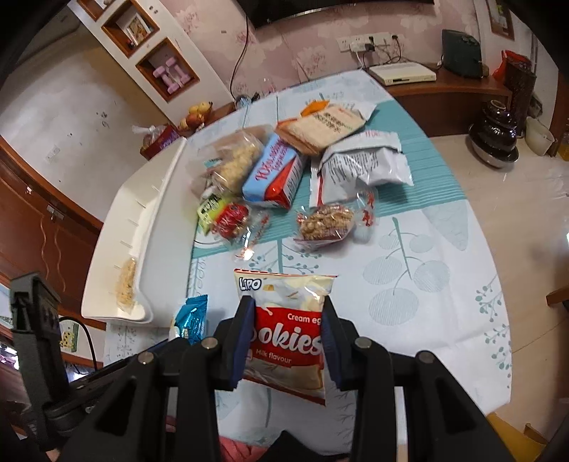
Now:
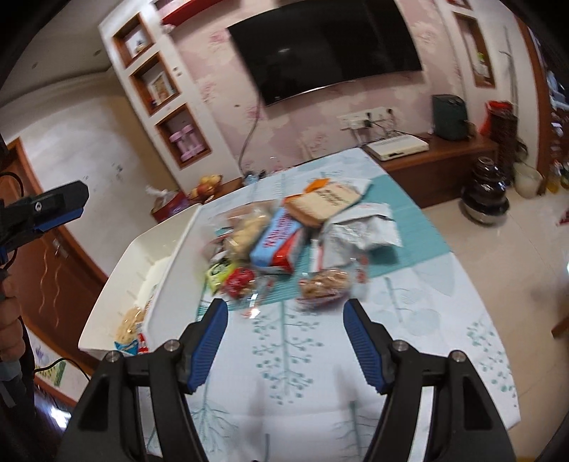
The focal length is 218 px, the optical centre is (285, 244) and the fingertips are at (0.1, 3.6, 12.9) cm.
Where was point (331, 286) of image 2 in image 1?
[333, 226]
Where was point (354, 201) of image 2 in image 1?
[357, 127]
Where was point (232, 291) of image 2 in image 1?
[225, 231]
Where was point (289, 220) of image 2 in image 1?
[284, 148]
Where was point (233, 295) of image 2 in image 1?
[226, 235]
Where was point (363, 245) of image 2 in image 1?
[368, 180]
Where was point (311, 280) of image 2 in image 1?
[310, 217]
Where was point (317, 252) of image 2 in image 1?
[316, 183]
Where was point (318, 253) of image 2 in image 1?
[318, 184]
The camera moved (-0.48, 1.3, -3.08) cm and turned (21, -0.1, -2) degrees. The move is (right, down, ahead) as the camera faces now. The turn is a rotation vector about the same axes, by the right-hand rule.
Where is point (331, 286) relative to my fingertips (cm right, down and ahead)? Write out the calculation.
Match in image 1: (333, 226)
Lens distortion: small
Corrected for the turn = (333, 226) rotated by (-21, 0.1, 2) degrees = (334, 309)
Parallax in y = 309 − 286 = 23 px
Pixels from centre = 309 − 244 = 65 px
Depth = (focal length × move down − pixels from centre × move ahead) / parallax = (218 × 1.3 − 65 × (-3.08)) / 23 = (283.4 − (-200.2)) / 23 = 483.6 / 23 = 21.0 cm
Right of the camera ≈ 4.6 cm
Down from the camera ≈ 4.1 cm
Offset = (right, down, depth) − fingertips = (4.6, 4.1, 21.0) − (0.1, 3.6, 12.9) = (4.5, 0.5, 8.1) cm
Between the fingers? no
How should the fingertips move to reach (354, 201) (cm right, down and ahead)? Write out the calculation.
Match in image 1: (357, 127)
Lens distortion: too large to triangulate
Depth ≈ 32.8 cm
Right of the camera ≈ 10.9 cm
Down from the camera ≈ -6.8 cm
Offset = (right, down, depth) − fingertips = (10.9, -6.8, 32.8) − (0.1, 3.6, 12.9) = (10.8, -10.4, 19.9) cm
Between the fingers? no
